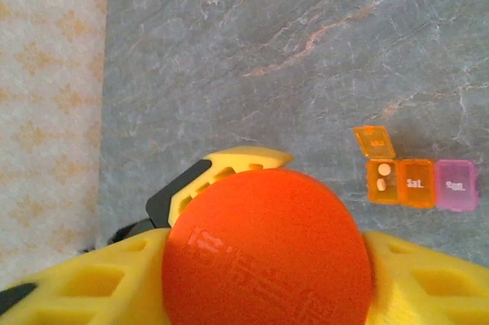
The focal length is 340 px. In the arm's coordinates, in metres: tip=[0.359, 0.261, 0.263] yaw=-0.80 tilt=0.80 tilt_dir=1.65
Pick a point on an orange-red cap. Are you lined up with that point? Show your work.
Orange-red cap: pixel (266, 250)
Where the gripper would land if lowered straight down: (271, 248)
Gap right in the picture: about 0.010 m
Gap up in the picture: about 0.006 m
Picture right, in the arm's axes = (cos(yaw), sin(yaw)) = (cos(-0.80), sin(-0.80)) = (0.697, -0.717)
Picture up, in the arm's axes = (-sin(yaw), cos(yaw)) = (0.717, 0.697)
Move = gap right * picture right + gap up * picture up = 0.010 * (0.697, -0.717) + 0.006 * (0.717, 0.697) = (0.011, -0.003) m
New position = tip + move = (0.359, 0.261) + (0.011, -0.003) = (0.370, 0.258) m
Distance to move = sqrt(0.011^2 + (-0.003)^2) = 0.011 m
Lined up (within 0.02 m)? 0.011 < 0.02, so yes
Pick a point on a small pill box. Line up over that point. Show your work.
Small pill box: pixel (421, 183)
Where the gripper would land if lowered straight down: (271, 248)
Gap right in the picture: about -0.015 m, after correcting for the viewing angle (in raw pixels, the point is right of the landing spot)
Gap up in the picture: about -0.012 m, after correcting for the viewing angle (in raw pixels, the point is above the landing spot)
Picture right, in the arm's axes = (cos(yaw), sin(yaw)) = (cos(-0.80), sin(-0.80)) = (0.697, -0.717)
Picture up, in the arm's axes = (-sin(yaw), cos(yaw)) = (0.717, 0.697)
Move = gap right * picture right + gap up * picture up = -0.015 * (0.697, -0.717) + (-0.012) * (0.717, 0.697) = (-0.019, 0.002) m
New position = tip + move = (0.359, 0.261) + (-0.019, 0.002) = (0.340, 0.263) m
Distance to move = sqrt((-0.019)^2 + 0.002^2) = 0.019 m
Lined up before moving (within 0.02 m)? 0.019 < 0.02, so yes
